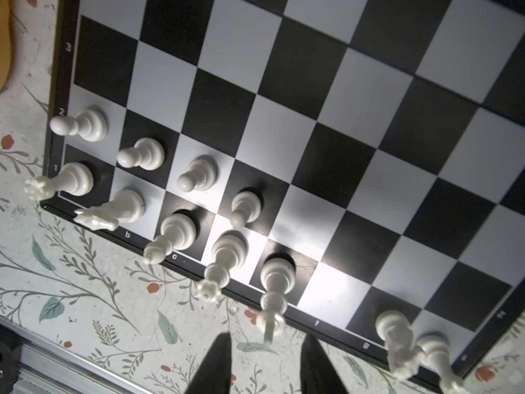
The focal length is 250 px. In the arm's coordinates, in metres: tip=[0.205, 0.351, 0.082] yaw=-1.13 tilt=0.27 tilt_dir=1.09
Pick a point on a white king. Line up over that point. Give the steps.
White king: pixel (276, 274)
Going straight down, the gripper lands at: (270, 317)
Offset right in the image ≈ -0.001 m
Offset up in the image ≈ 0.004 m
Image right, in the arm's axes = (cos(yaw), sin(yaw)) = (cos(-1.13), sin(-1.13)) = (0.427, -0.904)
Image up, in the arm's axes = (-sin(yaw), cos(yaw)) = (0.904, 0.427)
Move = offset right * image right + offset up * image up = -0.001 * (0.427, -0.904) + 0.004 * (0.904, 0.427) = (0.003, 0.003) m
Target = tip + move = (0.205, 0.351) + (0.003, 0.003) = (0.208, 0.354) m
Distance to move = sqrt(0.003^2 + 0.003^2) = 0.004 m
Lined up to begin with (within 0.02 m)? 0.004 < 0.02, so yes
